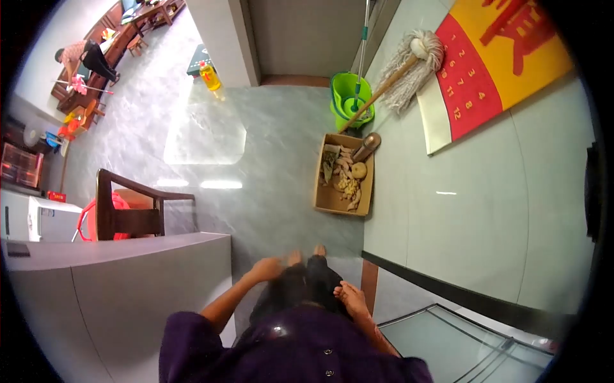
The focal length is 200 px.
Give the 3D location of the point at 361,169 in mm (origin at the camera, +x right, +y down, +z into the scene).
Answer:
(424, -147, 1288)

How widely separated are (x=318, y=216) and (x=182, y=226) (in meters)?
1.00

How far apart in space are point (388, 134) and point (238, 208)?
1080 mm

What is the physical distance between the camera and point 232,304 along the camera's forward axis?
40.5 centimetres

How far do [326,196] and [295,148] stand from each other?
40.7 cm

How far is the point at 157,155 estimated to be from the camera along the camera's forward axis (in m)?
1.34

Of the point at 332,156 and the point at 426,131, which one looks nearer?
the point at 426,131

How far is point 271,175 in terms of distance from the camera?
134.2 centimetres

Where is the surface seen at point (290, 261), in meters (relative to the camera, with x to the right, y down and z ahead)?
(-0.057, 0.450, 1.208)

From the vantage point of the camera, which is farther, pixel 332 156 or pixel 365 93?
pixel 332 156

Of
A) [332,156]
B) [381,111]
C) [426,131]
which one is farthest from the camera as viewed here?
[332,156]

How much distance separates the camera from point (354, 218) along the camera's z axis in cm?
131.9

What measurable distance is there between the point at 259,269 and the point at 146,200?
807 mm

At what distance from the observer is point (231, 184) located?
1.31 meters

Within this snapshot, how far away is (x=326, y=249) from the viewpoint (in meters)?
1.27

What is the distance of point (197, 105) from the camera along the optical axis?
1.44 m

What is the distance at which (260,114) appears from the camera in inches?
57.46

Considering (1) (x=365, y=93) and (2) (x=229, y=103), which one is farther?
(2) (x=229, y=103)

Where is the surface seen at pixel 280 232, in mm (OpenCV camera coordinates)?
(-125, 272, 1270)

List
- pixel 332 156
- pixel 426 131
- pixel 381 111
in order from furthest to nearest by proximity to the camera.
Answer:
pixel 332 156 → pixel 381 111 → pixel 426 131

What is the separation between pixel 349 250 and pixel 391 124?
85.5 cm

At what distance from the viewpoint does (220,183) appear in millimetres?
1322

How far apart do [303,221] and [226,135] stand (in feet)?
2.87
